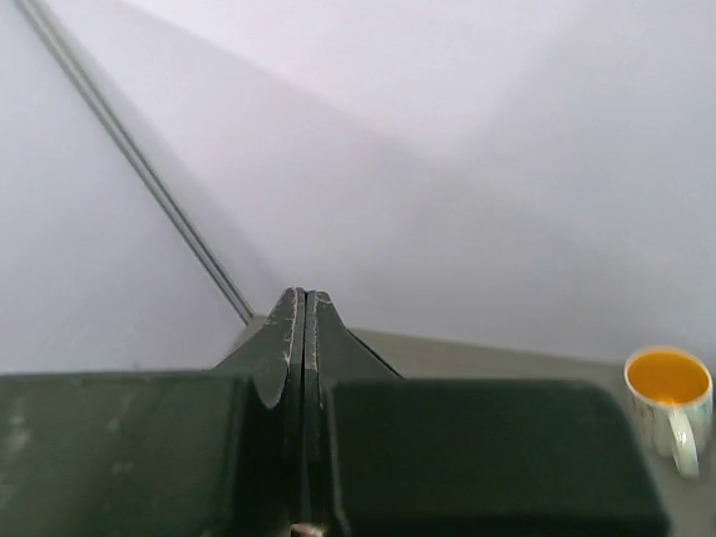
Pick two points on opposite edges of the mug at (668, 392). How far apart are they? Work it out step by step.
Real size ≈ 14.2 cm
Edges: (668, 348), (668, 456)
Size in the image = 456 - 348 = 108 px
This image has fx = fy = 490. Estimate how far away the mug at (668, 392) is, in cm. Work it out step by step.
Depth = focal length · real size / size in the image = 490 · 14.2 / 108 = 64.4 cm
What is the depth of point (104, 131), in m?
0.958
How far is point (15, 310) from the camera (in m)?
0.835
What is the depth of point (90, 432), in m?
0.032
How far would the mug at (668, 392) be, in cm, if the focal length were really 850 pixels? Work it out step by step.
Depth = focal length · real size / size in the image = 850 · 14.2 / 108 = 111.8 cm
